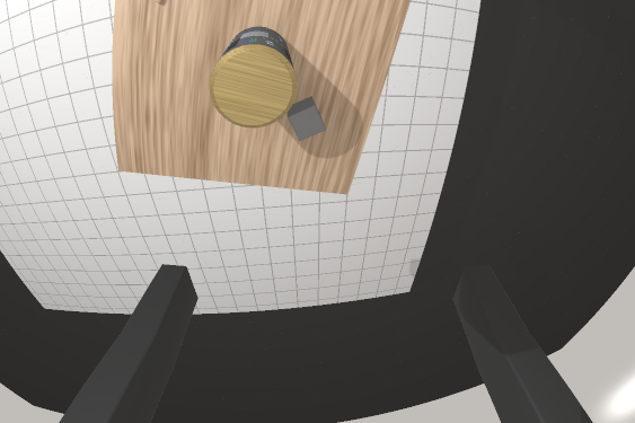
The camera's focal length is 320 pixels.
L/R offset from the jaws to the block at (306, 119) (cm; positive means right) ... -2.2
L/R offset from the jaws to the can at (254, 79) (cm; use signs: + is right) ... -5.1
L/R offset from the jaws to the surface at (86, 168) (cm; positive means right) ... -32.6
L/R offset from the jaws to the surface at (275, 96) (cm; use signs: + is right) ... -3.7
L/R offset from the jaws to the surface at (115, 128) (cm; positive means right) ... -25.8
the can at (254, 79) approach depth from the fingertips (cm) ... 15.6
